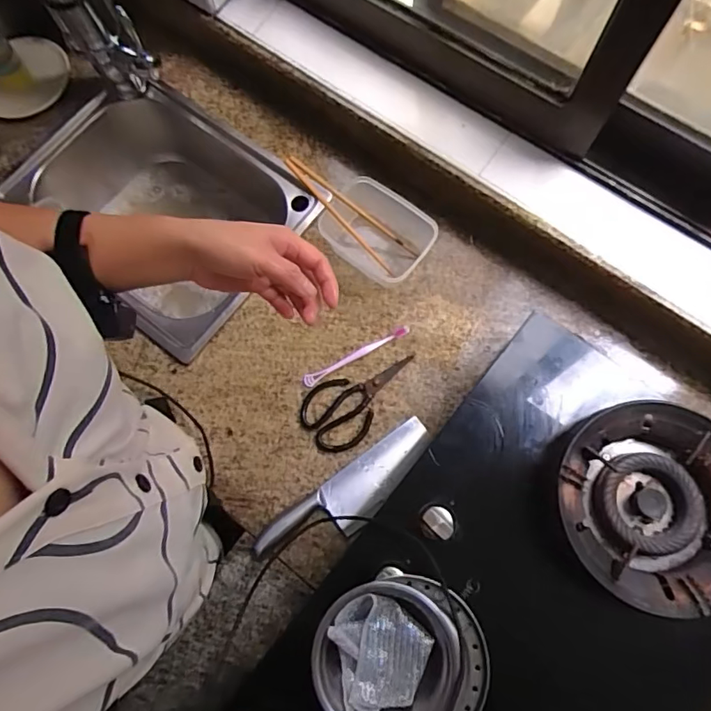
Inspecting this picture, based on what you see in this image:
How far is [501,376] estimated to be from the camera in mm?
672

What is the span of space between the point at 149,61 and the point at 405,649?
91.0 centimetres

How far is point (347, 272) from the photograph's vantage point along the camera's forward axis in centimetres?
79.5

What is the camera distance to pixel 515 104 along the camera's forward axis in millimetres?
720

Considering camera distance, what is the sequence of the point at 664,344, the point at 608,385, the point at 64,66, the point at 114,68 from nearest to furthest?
the point at 608,385 < the point at 664,344 < the point at 114,68 < the point at 64,66

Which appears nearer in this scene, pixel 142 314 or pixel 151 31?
pixel 142 314

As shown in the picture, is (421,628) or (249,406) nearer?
(421,628)

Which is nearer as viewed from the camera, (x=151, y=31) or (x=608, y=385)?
(x=608, y=385)

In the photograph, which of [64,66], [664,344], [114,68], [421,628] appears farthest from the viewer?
[64,66]

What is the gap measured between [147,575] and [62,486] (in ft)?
0.292

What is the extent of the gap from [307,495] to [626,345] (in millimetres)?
511

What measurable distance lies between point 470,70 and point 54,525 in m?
0.744

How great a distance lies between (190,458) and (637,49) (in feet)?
2.141

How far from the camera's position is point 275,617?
66.5 centimetres

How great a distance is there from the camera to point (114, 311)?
446 mm

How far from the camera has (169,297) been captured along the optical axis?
3.226ft

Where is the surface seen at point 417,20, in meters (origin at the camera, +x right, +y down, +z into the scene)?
(0.088, -0.475, 0.720)

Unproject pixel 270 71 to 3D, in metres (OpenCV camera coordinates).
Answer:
(-0.137, -0.460, 0.821)

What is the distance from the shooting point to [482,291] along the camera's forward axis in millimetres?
778

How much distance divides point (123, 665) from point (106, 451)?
12.5 centimetres

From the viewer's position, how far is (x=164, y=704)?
2.115ft

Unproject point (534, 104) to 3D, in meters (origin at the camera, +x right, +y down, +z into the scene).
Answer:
(0.247, -0.347, 0.702)

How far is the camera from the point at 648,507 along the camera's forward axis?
0.593m
